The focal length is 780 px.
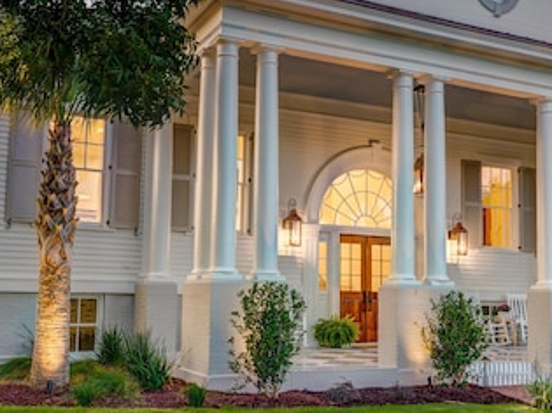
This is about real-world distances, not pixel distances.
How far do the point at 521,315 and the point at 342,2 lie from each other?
832 centimetres

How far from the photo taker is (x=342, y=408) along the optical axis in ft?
28.6

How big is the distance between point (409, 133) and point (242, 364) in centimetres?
402

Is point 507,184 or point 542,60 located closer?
point 542,60

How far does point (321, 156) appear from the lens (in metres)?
14.2

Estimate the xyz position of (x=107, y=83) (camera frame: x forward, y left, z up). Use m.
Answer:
(5.15, 1.12, 0.82)

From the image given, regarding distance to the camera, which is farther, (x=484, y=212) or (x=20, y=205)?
(x=484, y=212)

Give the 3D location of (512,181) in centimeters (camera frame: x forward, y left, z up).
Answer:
(1623, -496, 54)

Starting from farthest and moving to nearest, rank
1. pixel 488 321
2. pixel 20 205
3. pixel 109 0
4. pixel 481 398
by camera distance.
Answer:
1. pixel 488 321
2. pixel 20 205
3. pixel 481 398
4. pixel 109 0

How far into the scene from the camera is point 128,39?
200 inches

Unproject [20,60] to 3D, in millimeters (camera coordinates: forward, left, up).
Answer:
(5795, 1908, 1094)

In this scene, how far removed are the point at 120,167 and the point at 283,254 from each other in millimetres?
3237

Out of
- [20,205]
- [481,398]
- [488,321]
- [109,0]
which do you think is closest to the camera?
[109,0]

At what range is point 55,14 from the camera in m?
5.11

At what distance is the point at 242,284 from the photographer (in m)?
9.55

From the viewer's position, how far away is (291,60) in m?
11.8

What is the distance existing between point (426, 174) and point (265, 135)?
8.59ft

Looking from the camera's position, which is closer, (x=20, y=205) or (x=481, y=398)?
(x=481, y=398)

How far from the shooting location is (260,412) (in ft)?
27.0

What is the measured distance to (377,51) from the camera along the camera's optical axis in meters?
10.9

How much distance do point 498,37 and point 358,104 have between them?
11.2 feet

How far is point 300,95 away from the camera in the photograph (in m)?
13.9

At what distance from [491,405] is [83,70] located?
6494 mm
